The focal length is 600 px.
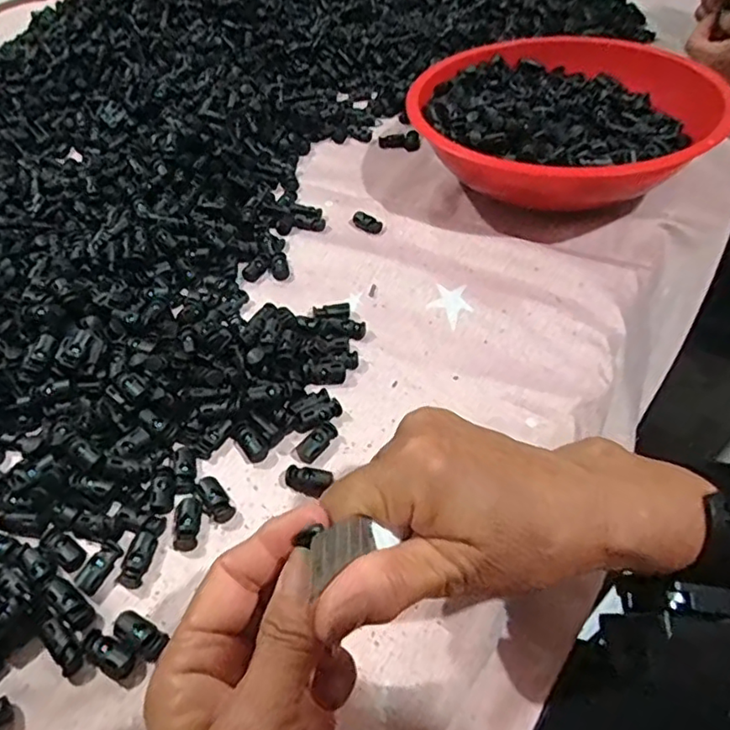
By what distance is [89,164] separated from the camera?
55.5 cm

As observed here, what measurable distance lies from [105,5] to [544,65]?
1.682 ft

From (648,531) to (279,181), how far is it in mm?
435

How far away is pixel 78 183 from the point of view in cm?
52.7

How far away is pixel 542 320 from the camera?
42.6 cm

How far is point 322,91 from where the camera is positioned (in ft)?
2.189

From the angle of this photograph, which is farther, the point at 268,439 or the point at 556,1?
the point at 556,1

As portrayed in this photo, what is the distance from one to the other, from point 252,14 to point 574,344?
55.2cm

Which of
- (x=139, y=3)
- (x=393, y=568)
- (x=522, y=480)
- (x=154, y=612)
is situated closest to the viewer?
(x=393, y=568)

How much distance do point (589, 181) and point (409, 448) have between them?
28.3 centimetres

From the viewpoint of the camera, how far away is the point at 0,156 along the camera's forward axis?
585 millimetres

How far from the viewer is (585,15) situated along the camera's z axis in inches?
27.63

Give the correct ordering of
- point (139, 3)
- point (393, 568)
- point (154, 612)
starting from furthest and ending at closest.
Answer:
point (139, 3)
point (154, 612)
point (393, 568)

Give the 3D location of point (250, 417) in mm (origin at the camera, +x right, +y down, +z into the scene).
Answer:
(-72, 32, 375)

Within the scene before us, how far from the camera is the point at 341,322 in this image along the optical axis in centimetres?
43.2

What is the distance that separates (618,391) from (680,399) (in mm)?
812

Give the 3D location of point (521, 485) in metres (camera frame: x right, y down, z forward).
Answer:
(0.061, 0.047, 0.247)

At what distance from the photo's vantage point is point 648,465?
280mm

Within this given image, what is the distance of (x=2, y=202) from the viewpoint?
1.707 feet

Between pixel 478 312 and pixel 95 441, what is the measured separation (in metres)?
0.267

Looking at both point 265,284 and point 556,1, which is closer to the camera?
point 265,284

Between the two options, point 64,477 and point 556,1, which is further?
point 556,1

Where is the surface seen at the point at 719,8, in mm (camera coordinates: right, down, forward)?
(347, -350, 595)
